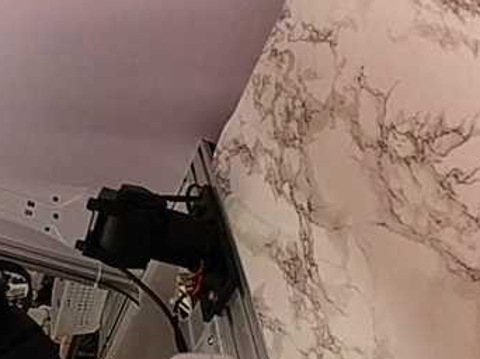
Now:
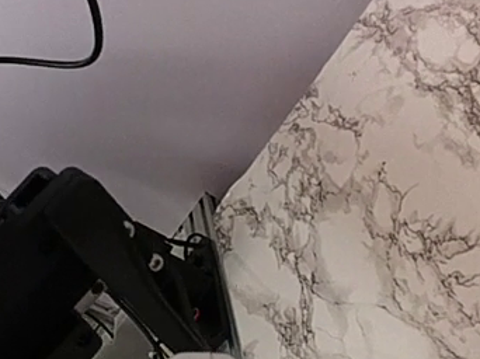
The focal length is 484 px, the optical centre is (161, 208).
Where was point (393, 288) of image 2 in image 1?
[390, 200]
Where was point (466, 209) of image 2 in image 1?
[454, 97]
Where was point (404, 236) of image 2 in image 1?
[394, 140]
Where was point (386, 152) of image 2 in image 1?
[363, 55]
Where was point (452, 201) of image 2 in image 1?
[438, 91]
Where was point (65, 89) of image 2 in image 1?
[35, 65]
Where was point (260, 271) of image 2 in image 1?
[259, 209]
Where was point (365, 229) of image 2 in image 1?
[353, 142]
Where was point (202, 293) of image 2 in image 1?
[208, 243]
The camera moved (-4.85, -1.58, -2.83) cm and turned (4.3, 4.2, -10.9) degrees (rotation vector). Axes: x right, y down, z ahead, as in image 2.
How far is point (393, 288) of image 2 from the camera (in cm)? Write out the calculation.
Match in image 1: (390, 200)
Lens distortion: too large to triangulate
Depth ≈ 32.6 cm
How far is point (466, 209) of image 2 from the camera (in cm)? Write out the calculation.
Match in image 1: (454, 97)
Lens distortion: too large to triangulate
Depth ≈ 29.3 cm
